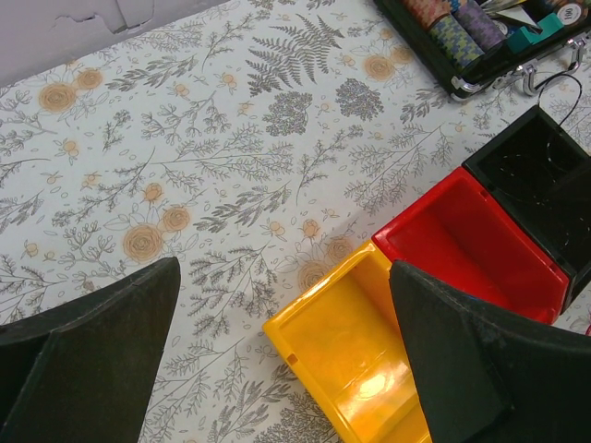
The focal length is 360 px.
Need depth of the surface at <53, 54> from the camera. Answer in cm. 41.0
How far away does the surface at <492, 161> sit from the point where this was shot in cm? 37.2
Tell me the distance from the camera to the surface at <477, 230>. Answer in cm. 36.0
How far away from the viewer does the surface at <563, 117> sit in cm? 47.2
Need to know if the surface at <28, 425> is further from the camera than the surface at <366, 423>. no
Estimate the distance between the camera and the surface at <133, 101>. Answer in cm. 41.5
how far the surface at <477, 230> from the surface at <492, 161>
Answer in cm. 7.5
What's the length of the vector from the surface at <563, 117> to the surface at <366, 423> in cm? 45.8
